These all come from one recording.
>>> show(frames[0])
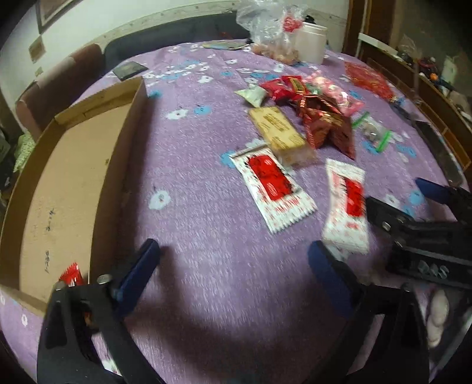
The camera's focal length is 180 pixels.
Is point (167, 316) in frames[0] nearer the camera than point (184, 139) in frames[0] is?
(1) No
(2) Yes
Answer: 2
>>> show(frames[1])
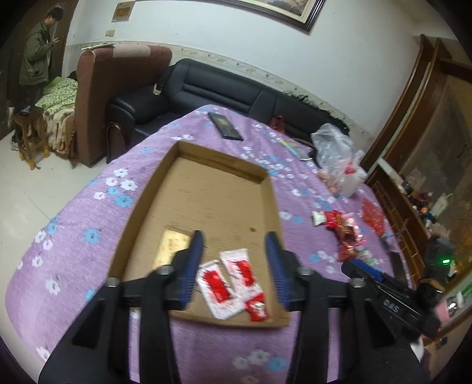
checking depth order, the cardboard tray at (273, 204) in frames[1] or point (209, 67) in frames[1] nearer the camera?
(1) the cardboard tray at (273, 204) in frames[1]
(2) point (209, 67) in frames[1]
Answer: 1
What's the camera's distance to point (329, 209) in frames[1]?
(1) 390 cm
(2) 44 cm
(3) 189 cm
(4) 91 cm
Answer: 2
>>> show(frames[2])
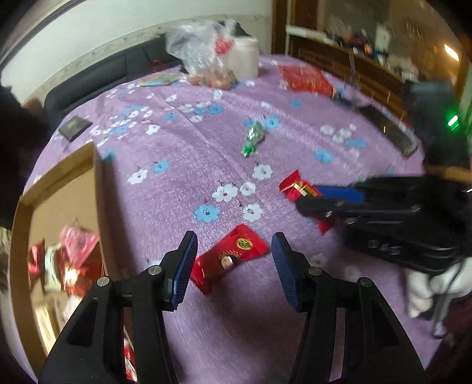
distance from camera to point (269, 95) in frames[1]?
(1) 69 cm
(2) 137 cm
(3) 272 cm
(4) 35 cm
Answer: 2
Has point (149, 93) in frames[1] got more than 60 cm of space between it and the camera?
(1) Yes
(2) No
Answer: 1
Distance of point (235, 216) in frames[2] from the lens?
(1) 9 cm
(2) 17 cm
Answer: 2
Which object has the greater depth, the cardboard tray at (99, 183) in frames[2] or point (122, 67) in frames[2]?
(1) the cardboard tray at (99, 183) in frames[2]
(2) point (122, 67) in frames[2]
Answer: 2
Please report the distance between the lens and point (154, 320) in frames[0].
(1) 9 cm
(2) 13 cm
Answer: 1
